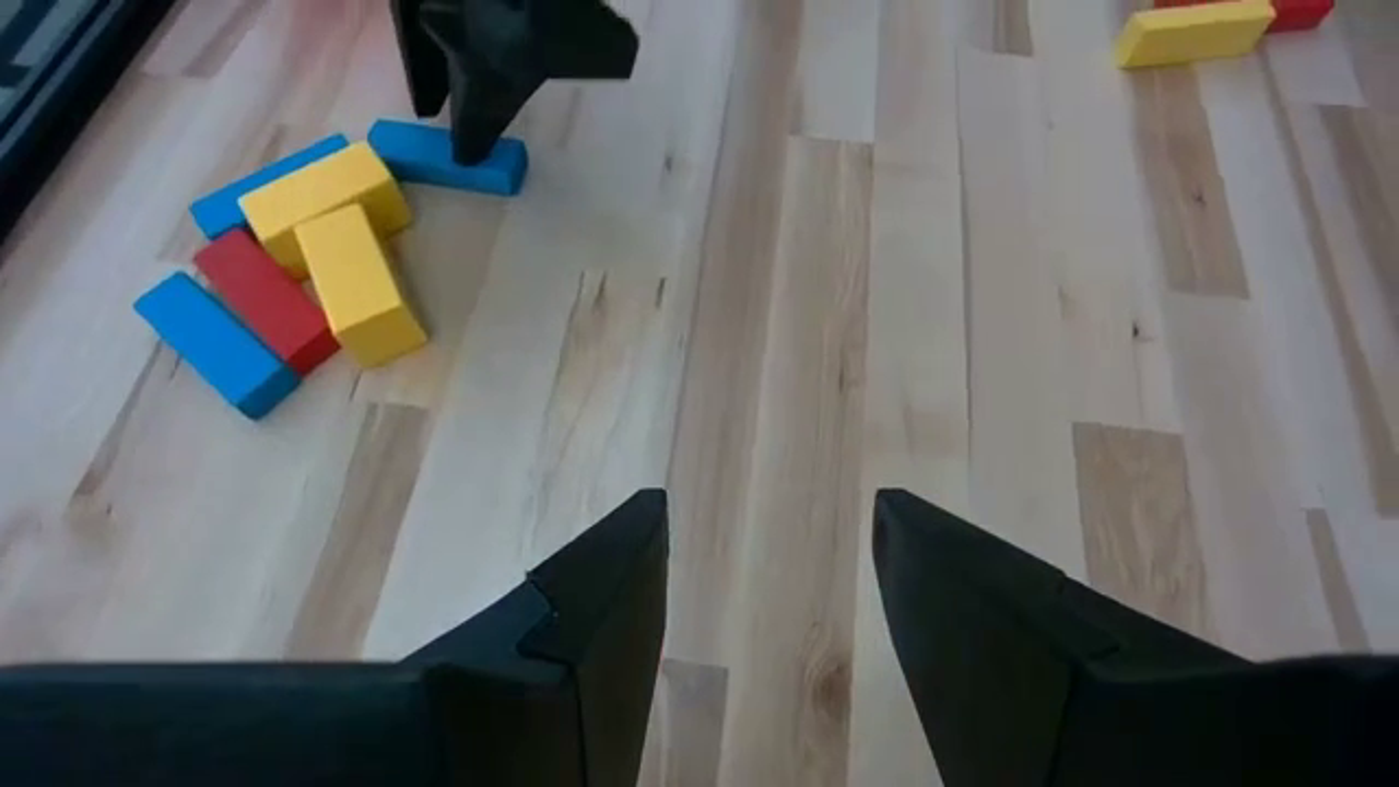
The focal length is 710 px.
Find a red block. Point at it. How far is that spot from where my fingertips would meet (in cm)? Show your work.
Where the fingertips would meet: pixel (771, 523), depth ≈ 11.0 cm
Red block: pixel (265, 296), depth ≈ 30.3 cm
Forward = object depth - fingertip depth = 30.3 - 11.0 = 19.3 cm
Right of the fingertips ≈ -20.0 cm
Down from the fingertips ≈ -6.4 cm
Total distance = √(forward² + right² + down²) = √(19.3² + (-20.0)² + (-6.4)²) = 28.5 cm
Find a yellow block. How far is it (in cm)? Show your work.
Position in the image: (377, 329)
Opposite edges: (323, 216), (391, 358)
Size in pixels = √((391 - 323)² + (358 - 216)²) = 157 px
True size ≈ 6.8 cm
Depth = focal length × true size / size in pixels = 710 × 6.8 / 157 = 30.8 cm
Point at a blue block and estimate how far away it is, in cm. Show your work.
Position in the image: (241, 368)
Opposite edges: (193, 368), (236, 322)
Size in pixels = √((236 - 193)² + (368 - 322)²) = 63 px
True size ≈ 2.5 cm
Depth = focal length × true size / size in pixels = 710 × 2.5 / 63 = 28.2 cm
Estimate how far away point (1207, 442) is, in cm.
29.3
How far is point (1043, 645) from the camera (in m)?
0.062
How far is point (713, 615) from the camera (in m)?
0.262
